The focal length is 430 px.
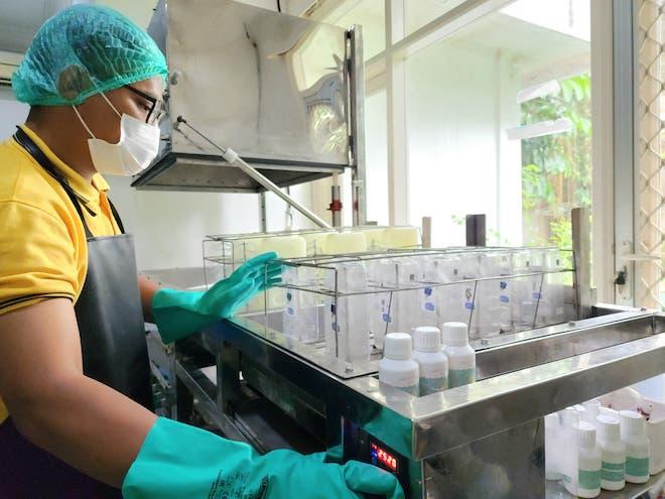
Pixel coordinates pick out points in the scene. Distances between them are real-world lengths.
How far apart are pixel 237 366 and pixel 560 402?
0.73 meters

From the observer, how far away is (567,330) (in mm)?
874

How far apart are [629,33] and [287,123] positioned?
1.27 m

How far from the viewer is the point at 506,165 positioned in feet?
10.3

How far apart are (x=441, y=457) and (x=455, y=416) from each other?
68mm

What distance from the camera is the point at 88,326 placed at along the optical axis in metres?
0.87

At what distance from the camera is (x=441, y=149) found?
3.17 metres

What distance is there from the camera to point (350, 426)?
648 mm

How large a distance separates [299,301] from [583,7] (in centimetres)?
174

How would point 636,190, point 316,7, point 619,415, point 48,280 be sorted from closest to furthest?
1. point 48,280
2. point 619,415
3. point 636,190
4. point 316,7

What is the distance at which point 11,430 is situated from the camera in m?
0.82

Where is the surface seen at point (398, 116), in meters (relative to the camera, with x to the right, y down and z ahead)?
(0.40, -0.81, 2.63)

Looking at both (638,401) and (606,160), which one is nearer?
(638,401)

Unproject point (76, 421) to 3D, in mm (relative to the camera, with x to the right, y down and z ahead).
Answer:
(-345, 232, 579)

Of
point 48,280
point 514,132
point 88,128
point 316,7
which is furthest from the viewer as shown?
point 316,7

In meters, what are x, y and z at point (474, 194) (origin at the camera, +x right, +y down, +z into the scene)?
(1.07, -0.42, 3.24)

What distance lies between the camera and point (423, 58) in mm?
3102

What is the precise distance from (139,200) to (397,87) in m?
1.77

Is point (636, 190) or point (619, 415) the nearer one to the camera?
point (619, 415)

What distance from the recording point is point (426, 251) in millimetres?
1096

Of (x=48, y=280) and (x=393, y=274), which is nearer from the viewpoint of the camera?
(x=48, y=280)

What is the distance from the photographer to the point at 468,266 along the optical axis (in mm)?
1038

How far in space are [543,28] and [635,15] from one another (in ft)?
4.18
